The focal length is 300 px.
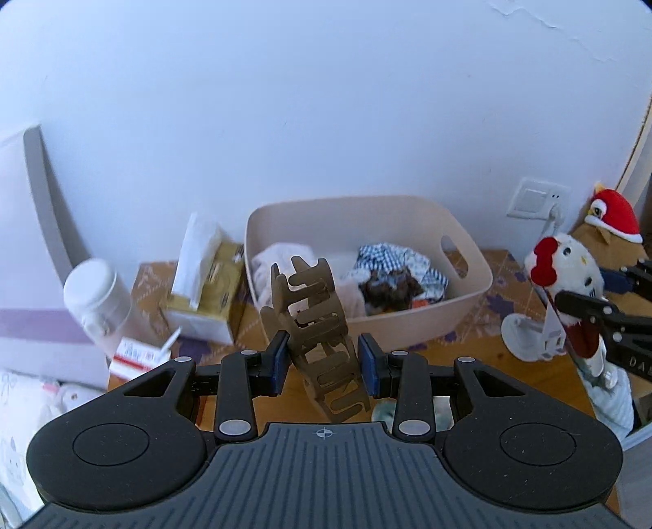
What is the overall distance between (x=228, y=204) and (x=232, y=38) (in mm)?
257

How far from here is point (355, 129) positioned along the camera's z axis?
37.1cm

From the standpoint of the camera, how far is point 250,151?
0.400 metres

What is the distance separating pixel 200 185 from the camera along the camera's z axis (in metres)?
0.432

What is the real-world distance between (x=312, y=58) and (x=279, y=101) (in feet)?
0.255

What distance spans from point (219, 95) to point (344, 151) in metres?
0.195

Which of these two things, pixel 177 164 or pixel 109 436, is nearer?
pixel 109 436

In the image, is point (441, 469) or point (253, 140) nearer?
point (441, 469)

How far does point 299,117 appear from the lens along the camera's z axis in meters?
0.369

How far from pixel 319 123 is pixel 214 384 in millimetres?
370

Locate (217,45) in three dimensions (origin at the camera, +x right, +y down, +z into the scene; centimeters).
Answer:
(-14.3, -29.4, 28.9)

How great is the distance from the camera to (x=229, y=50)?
295mm

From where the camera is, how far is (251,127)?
1.238 ft

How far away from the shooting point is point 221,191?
440 mm

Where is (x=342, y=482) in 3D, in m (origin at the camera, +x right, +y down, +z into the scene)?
(0.003, 0.039, 0.046)

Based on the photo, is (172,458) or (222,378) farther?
(222,378)

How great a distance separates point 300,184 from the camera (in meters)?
0.433
